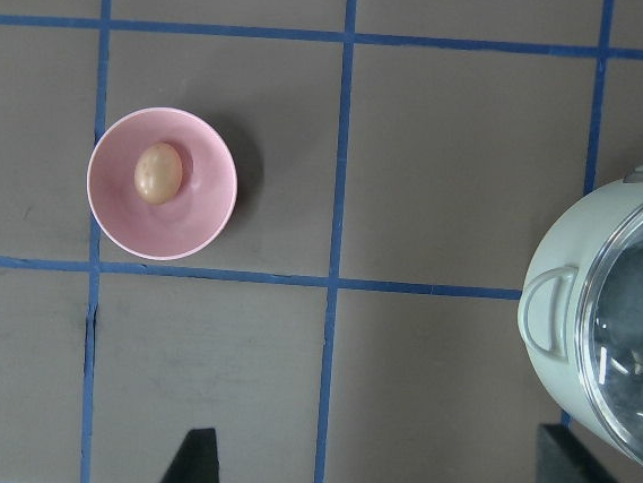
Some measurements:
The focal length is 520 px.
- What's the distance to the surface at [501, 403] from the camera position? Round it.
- About 51 cm.
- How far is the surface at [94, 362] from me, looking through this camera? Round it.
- About 54 cm.
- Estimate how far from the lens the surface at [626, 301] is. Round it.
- About 45 cm.
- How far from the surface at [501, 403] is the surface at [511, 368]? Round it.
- About 4 cm.
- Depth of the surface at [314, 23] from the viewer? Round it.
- About 51 cm.
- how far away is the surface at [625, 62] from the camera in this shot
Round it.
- About 50 cm.
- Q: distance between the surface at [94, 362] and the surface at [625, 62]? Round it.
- About 60 cm.
